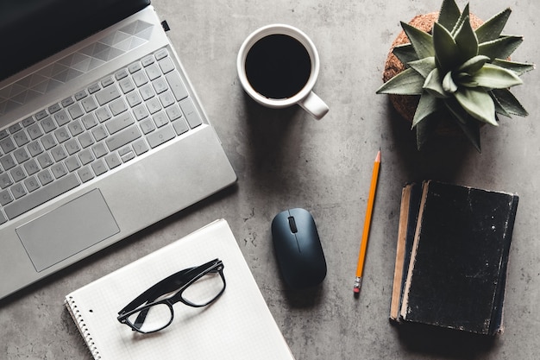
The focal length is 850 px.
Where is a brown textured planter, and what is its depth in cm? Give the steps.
Pixel: (398, 66)
Edges: (407, 119), (424, 14)
Size in pixels = √((424 - 407)² + (119 - 14)²) = 106 px
Real size ≈ 12.5 cm
Distance from the camera = focal length × real size / size in pixels = 850 × 12.5 / 106 = 100.2 cm
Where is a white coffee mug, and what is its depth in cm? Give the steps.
Pixel: (304, 83)
Edges: (250, 34), (323, 116)
Size in pixels = √((323 - 250)² + (116 - 34)²) = 110 px
Real size ≈ 13.0 cm
Distance from the camera = focal length × real size / size in pixels = 850 × 13.0 / 110 = 100.5 cm
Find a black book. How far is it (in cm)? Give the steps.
Pixel: (452, 256)
Edges: (447, 327), (459, 186)
Size in pixels = √((459 - 447)² + (327 - 186)²) = 142 px
Real size ≈ 17.7 cm
Distance from the camera = focal length × real size / size in pixels = 850 × 17.7 / 142 = 106.0 cm
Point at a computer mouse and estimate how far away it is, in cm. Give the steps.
Pixel: (298, 249)
Edges: (288, 210), (308, 287)
Size in pixels = √((308 - 288)² + (287 - 210)²) = 80 px
Real size ≈ 9.9 cm
Distance from the camera = focal length × real size / size in pixels = 850 × 9.9 / 80 = 105.2 cm
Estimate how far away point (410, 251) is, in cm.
107.6
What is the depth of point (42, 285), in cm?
108.7
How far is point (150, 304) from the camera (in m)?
1.07
